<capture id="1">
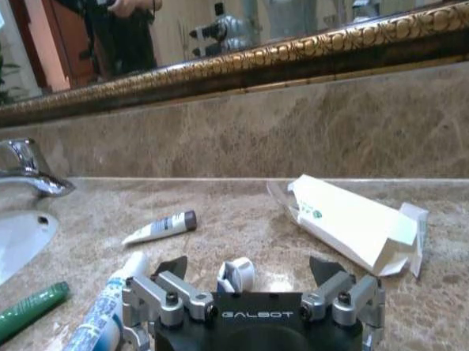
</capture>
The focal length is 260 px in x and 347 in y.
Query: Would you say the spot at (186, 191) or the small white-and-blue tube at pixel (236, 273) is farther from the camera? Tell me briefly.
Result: The spot at (186, 191), it's more distant.
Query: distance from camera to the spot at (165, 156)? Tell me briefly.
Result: That's 56.4 centimeters.
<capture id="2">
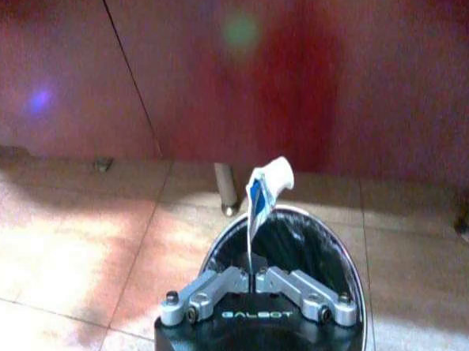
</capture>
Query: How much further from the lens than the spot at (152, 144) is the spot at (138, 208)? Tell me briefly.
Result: By about 23.8 centimeters.
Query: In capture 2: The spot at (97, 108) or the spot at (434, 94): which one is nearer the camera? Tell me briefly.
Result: the spot at (434, 94)
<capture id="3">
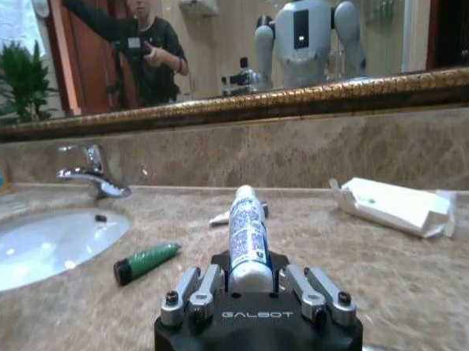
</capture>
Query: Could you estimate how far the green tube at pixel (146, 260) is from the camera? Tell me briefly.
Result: I'd estimate 38.0 centimeters.
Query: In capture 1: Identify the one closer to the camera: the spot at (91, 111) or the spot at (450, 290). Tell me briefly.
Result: The spot at (450, 290), by the look of it.
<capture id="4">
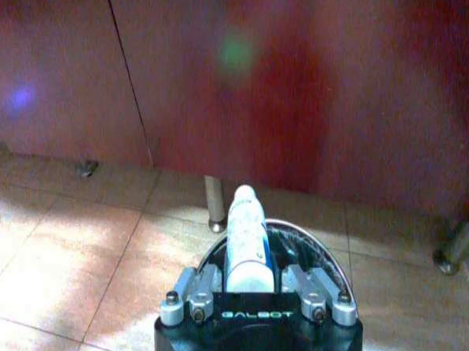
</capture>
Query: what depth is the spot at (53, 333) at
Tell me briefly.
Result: 61.2 centimeters or so.
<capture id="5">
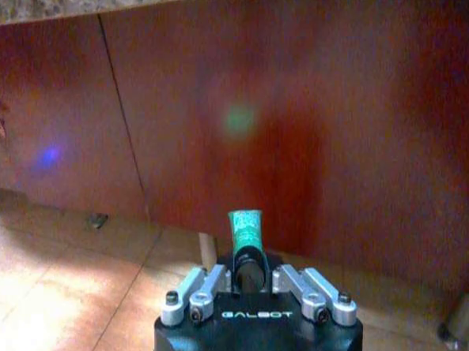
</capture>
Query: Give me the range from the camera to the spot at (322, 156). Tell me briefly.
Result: It's roughly 43.8 centimeters from the lens.
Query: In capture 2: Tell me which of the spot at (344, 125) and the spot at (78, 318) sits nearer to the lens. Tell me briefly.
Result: The spot at (344, 125), I think.
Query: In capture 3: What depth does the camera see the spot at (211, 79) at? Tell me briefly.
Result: The camera is 309.6 centimeters from the spot at (211, 79).
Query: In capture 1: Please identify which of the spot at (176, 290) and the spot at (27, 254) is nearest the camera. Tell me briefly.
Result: The spot at (176, 290) is nearer.
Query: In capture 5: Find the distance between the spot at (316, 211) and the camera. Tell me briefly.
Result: Depth: 48.4 centimeters.
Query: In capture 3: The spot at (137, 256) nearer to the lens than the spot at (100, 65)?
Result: yes
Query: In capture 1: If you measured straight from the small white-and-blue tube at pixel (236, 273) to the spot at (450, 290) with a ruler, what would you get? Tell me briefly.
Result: Just about 20.2 centimeters.
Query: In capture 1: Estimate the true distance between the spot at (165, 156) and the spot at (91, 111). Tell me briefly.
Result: Somewhere around 21.6 centimeters.
